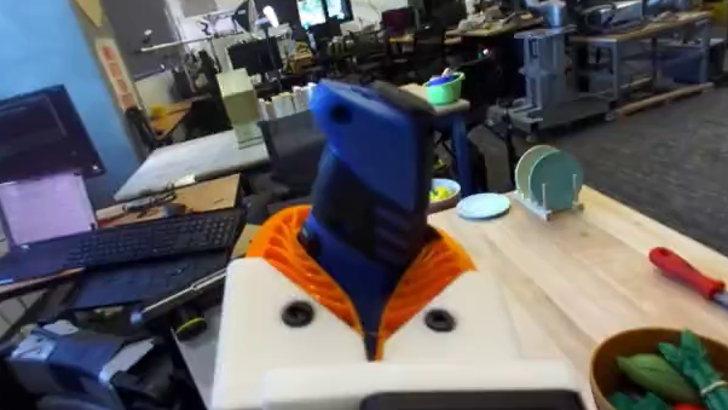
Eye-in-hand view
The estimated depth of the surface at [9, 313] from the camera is 2.40 meters.
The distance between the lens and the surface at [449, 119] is 2.35 meters.
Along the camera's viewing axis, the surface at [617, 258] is 0.72 meters out.
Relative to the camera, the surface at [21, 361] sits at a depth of 0.47 meters.
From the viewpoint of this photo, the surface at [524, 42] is 3.95 meters away.
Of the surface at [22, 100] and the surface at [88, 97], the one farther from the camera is the surface at [88, 97].
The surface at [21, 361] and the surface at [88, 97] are 2.80 meters apart.
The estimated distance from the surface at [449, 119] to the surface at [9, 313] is 2.59 meters.
